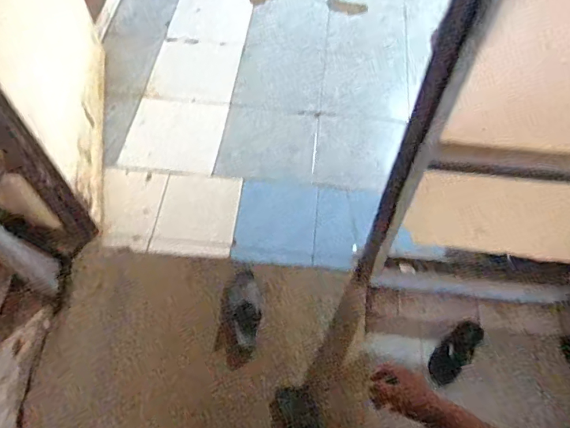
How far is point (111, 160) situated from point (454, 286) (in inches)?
53.61

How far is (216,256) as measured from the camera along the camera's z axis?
161.6 cm

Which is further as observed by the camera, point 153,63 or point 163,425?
point 153,63

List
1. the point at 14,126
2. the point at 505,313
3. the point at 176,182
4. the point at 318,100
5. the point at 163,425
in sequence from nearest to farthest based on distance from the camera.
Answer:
the point at 14,126, the point at 163,425, the point at 505,313, the point at 176,182, the point at 318,100

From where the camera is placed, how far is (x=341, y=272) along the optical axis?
1616 millimetres

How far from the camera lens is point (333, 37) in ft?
7.123

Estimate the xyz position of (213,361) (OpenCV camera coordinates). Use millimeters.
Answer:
(-232, 482, 1489)

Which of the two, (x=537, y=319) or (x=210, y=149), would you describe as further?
(x=210, y=149)

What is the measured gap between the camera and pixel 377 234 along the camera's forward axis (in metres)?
1.362

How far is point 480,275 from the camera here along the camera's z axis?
5.159ft

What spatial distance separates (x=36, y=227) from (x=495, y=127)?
4.600ft

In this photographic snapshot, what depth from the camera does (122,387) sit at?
1.464 meters

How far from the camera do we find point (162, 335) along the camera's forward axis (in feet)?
5.068

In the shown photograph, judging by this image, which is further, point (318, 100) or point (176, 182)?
point (318, 100)

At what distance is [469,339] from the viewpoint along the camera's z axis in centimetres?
158.5

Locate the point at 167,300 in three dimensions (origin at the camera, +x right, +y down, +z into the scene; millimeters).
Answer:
(-413, 302, 1600)

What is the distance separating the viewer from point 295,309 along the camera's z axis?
5.043 ft

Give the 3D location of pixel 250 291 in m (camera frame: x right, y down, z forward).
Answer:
(-0.118, 0.263, 1.545)

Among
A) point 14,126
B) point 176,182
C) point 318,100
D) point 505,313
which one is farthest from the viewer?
point 318,100

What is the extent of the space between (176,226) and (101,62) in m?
0.837

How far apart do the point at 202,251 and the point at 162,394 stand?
48.6cm

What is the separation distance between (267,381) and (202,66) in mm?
1382

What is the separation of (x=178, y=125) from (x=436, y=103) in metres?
1.243
